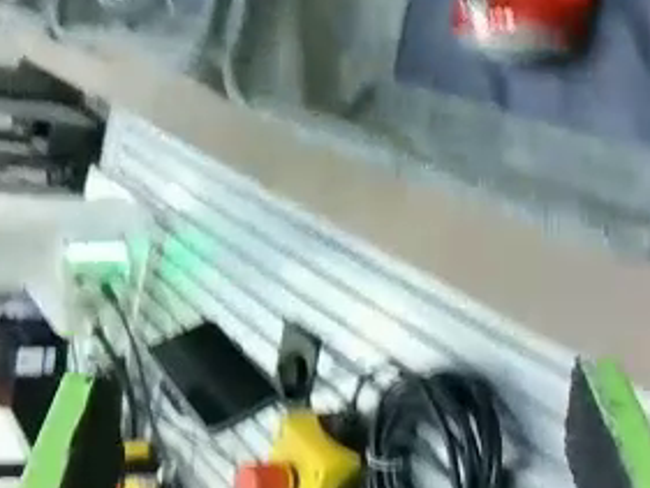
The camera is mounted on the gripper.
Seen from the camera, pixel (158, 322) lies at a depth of 39.8 in.
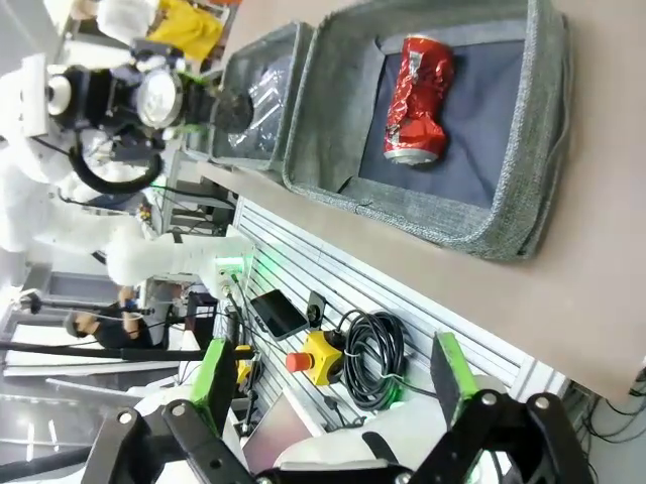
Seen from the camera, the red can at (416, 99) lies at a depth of 12.7 in.
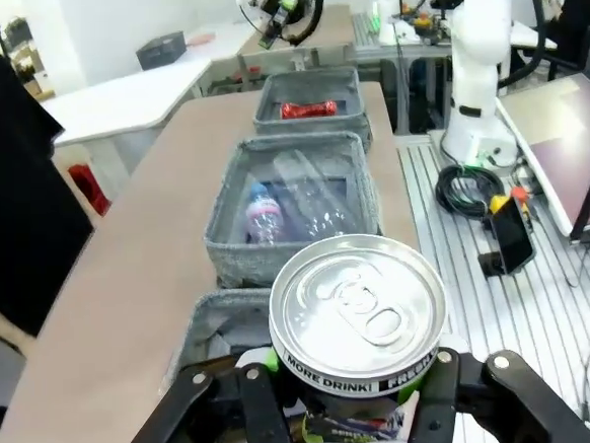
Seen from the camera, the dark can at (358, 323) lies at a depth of 3.9 in.
